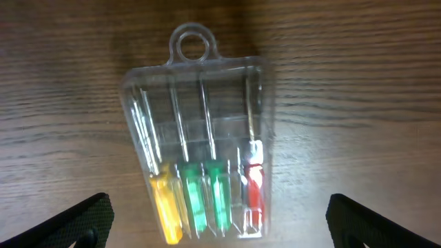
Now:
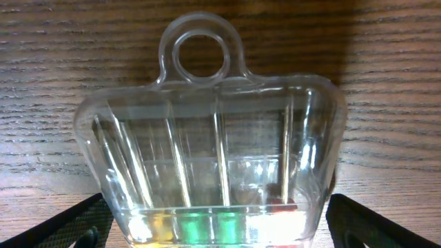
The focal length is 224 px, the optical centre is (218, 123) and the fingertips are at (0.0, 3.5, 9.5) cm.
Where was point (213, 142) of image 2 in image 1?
[202, 108]
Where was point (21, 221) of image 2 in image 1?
[59, 182]
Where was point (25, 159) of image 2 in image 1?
[72, 127]
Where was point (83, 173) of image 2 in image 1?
[110, 138]
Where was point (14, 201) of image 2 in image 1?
[58, 164]
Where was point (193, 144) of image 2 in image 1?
[188, 110]
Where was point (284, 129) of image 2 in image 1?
[246, 97]
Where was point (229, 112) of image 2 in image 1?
[210, 84]
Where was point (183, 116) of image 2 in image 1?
[183, 88]
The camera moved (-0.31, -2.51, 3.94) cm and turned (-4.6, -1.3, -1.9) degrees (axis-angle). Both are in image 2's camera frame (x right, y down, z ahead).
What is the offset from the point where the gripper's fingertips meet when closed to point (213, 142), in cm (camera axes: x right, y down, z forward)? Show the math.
Match in image 1: (202, 108)
Lens distortion: small
Without the rotation = (202, 108) rotated by (4.6, 1.3, 1.9) degrees = (208, 89)
Disparity in y = 89 − 142 = -53 px
Pixels from centre = 89 − 123 = -34 px
Depth = (focal length × move down − pixels from centre × move ahead) ÷ disparity = (224 × (-2.51) − (-34) × 3.94) ÷ (-53) = (-562.24 − (-133.96)) ÷ (-53) = -428.28 ÷ (-53) = 8.1 cm
Right of the camera = (x − centre x) × depth ÷ focal length = (213 − 218) × 8.1 ÷ 224 = -0.2 cm
Down from the camera = (y − centre y) × depth ÷ focal length = (142 − 123) × 8.1 ÷ 224 = 0.7 cm
From the fingertips = (right, down, depth) − fingertips = (-0.2, 0.7, 8.1) − (0.0, 3.5, 9.5) = (-0.2, -2.8, -1.4) cm
Is that point where the fingertips would close? no
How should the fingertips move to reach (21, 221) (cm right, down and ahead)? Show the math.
Match in image 1: (59, 182)
Lens distortion: small
Without the rotation = (59, 182) rotated by (4.6, 1.3, 1.9) degrees = (68, 157)
Disparity in y = 157 − 221 = -64 px
Pixels from centre = 157 − 123 = 34 px
Depth = (focal length × move down − pixels from centre × move ahead) ÷ disparity = (224 × (-2.51) − 34 × 3.94) ÷ (-64) = (-562.24 − 133.96) ÷ (-64) = -696.2 ÷ (-64) = 10.9 cm
Right of the camera = (x − centre x) × depth ÷ focal length = (21 − 218) × 10.9 ÷ 224 = -9.6 cm
Down from the camera = (y − centre y) × depth ÷ focal length = (221 − 123) × 10.9 ÷ 224 = 4.8 cm
From the fingertips = (right, down, depth) − fingertips = (-9.6, 4.8, 10.9) − (0.0, 3.5, 9.5) = (-9.6, 1.3, 1.4) cm
Is that point where the fingertips would close? no
